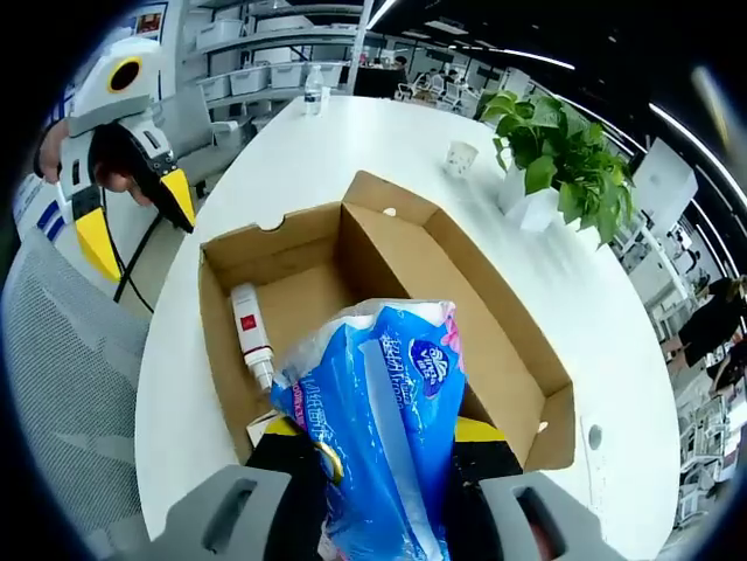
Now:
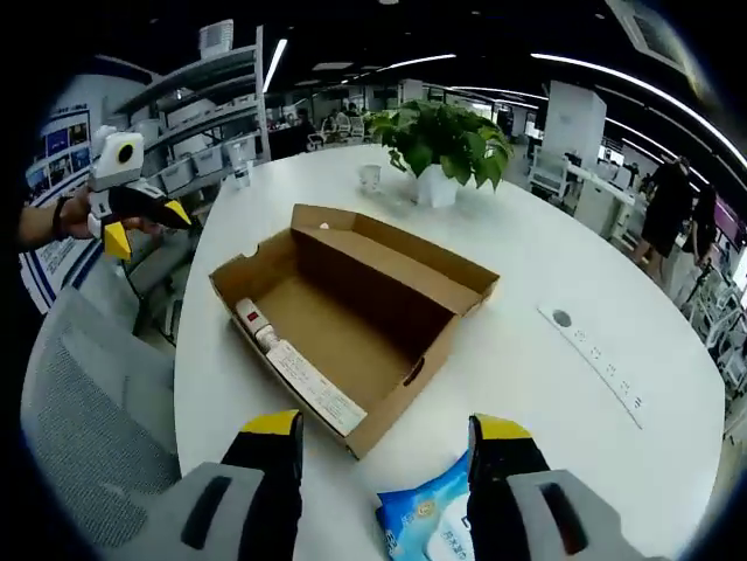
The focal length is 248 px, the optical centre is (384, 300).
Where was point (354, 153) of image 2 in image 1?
[445, 121]
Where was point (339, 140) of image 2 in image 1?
[427, 100]
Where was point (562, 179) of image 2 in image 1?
[631, 236]
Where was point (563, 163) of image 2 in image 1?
[638, 221]
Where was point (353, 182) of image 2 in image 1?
[436, 155]
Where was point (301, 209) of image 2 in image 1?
[365, 180]
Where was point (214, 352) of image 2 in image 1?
[192, 340]
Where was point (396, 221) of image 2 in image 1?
[478, 235]
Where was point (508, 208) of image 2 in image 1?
[592, 264]
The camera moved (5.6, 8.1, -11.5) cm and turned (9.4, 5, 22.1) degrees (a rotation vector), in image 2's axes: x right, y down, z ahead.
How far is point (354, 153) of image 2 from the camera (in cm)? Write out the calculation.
In image 1: (445, 121)
Lens distortion: too large to triangulate
Estimated depth ≈ 123.3 cm
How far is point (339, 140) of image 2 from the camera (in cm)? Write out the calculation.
In image 1: (427, 100)
Lens distortion: too large to triangulate
Estimated depth ≈ 448.0 cm
